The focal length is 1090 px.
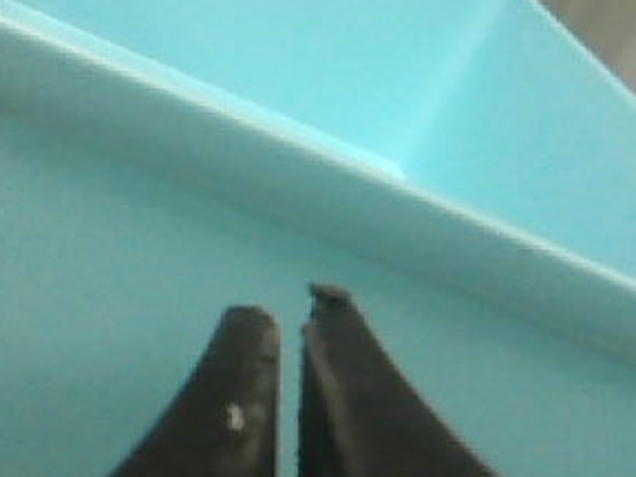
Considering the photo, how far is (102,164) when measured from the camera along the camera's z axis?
16.8cm

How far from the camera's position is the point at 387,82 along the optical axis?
48.3 cm

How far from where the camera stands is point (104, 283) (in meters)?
0.180

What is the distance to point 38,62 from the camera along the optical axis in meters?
0.158

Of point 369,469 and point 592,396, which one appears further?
point 592,396

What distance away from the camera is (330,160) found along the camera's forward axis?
170 millimetres

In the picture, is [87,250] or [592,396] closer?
[87,250]

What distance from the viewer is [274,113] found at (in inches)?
19.02

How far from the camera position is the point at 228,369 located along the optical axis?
0.096m

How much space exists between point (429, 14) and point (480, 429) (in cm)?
30.1

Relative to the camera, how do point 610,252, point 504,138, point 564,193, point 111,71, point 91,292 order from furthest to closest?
point 504,138, point 564,193, point 610,252, point 91,292, point 111,71

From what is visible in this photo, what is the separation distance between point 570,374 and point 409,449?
0.118 metres

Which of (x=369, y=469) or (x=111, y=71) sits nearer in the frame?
(x=369, y=469)

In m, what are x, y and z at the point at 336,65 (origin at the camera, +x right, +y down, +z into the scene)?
(0.008, -0.077, 0.477)

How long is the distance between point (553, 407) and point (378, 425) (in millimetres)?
119

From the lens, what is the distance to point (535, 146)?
394 millimetres

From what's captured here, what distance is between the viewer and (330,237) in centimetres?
17.7

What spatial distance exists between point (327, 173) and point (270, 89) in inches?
12.39

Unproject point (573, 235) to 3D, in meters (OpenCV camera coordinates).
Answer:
(0.080, -0.001, 0.347)

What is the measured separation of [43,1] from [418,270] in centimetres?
32.4

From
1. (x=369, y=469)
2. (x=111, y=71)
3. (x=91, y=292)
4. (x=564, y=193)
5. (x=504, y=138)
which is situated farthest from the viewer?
(x=504, y=138)

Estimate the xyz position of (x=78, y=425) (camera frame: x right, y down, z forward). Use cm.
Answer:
(-4.2, 3.3, 19.6)
